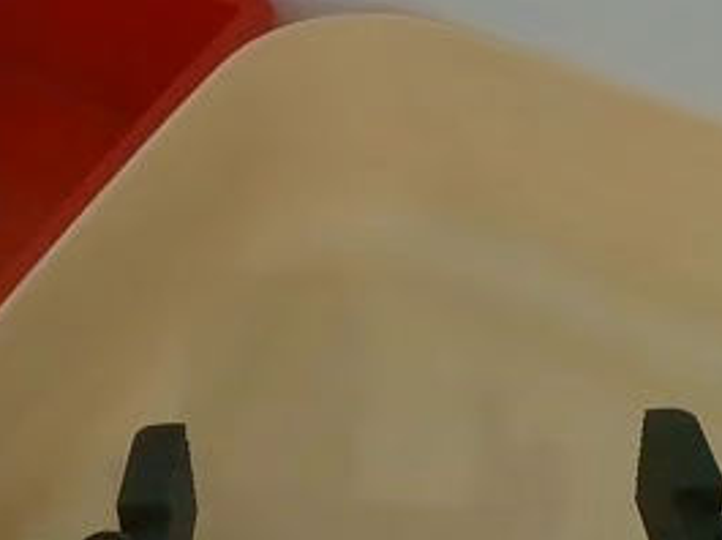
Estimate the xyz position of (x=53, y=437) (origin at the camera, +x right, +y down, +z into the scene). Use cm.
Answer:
(-7.3, 4.0, 25.8)

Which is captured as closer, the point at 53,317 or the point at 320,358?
the point at 53,317

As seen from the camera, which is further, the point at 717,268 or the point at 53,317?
the point at 717,268

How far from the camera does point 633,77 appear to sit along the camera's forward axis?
11.48 inches

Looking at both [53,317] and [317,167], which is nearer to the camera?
[53,317]

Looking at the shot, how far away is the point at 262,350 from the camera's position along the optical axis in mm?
310

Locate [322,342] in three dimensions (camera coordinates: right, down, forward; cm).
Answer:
(-1.1, 2.1, 31.4)

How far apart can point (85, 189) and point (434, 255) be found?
12.3 centimetres

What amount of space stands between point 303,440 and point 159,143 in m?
0.093

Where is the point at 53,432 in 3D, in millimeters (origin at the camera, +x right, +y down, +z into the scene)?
(-73, 38, 256)

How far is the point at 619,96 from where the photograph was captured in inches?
11.11

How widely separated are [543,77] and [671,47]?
0.113ft

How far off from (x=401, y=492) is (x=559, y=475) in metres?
0.045

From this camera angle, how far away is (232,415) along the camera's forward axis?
0.298m

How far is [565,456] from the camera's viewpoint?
0.992ft

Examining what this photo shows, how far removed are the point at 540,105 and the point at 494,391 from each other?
0.083m

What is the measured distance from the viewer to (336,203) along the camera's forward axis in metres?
0.333

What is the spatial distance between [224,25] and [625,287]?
14.3cm

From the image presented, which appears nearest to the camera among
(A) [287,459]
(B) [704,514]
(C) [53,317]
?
(B) [704,514]

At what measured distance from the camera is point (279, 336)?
31.3 centimetres

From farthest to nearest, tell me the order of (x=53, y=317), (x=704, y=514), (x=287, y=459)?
(x=287, y=459) > (x=53, y=317) > (x=704, y=514)

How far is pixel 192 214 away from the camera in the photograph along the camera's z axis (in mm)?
283

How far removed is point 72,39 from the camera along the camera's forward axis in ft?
1.109
